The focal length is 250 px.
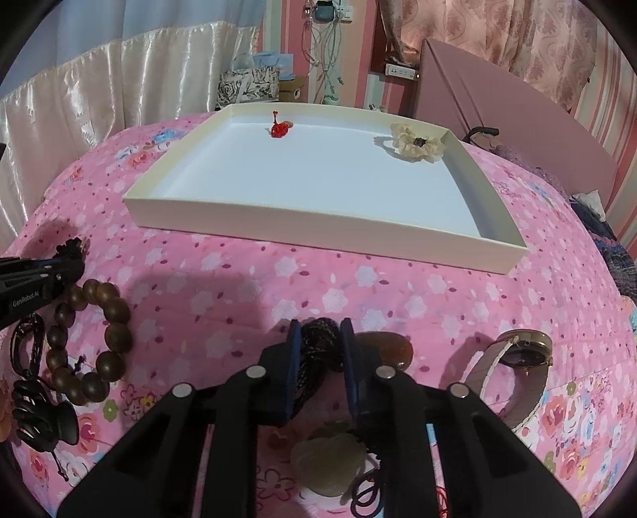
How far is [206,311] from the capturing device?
135 mm

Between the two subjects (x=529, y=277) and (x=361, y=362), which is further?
(x=529, y=277)

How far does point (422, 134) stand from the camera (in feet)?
0.98

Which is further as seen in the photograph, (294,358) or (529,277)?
(529,277)

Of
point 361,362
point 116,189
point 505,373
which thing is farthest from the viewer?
point 116,189

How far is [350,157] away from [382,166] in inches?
1.49

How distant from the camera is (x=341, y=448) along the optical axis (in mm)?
88

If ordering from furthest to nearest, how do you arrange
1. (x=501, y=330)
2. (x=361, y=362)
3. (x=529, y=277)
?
(x=529, y=277)
(x=501, y=330)
(x=361, y=362)

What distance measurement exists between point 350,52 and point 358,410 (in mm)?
1303

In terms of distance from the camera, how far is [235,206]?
14.9 centimetres

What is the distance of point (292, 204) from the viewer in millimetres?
199

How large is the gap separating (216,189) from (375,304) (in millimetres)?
172

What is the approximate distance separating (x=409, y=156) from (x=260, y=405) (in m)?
0.30

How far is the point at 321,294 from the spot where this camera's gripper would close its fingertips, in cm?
2.6

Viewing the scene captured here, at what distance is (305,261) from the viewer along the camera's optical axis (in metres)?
0.16

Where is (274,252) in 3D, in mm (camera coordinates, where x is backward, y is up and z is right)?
(-167, 7, -31)

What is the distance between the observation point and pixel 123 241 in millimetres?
164

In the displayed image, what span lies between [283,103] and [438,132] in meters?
0.23

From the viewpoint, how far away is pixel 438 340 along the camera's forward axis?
0.13m

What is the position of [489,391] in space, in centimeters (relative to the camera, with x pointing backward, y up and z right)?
(-10.9, -8.0, 10.4)

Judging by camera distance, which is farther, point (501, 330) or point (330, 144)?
point (330, 144)

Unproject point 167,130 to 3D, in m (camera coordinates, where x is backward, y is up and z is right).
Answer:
(-0.294, 0.208, -0.243)

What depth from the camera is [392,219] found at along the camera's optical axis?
0.646ft

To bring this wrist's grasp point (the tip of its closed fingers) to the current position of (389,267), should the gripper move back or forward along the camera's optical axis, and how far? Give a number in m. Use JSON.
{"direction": "forward", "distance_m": 0.036}

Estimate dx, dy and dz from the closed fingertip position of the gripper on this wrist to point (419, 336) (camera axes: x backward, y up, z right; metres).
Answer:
(-0.005, -0.008, 0.058)

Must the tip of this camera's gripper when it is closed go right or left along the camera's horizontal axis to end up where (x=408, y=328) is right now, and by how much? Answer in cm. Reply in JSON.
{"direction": "right", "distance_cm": 5.2}

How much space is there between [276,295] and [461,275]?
0.14 m
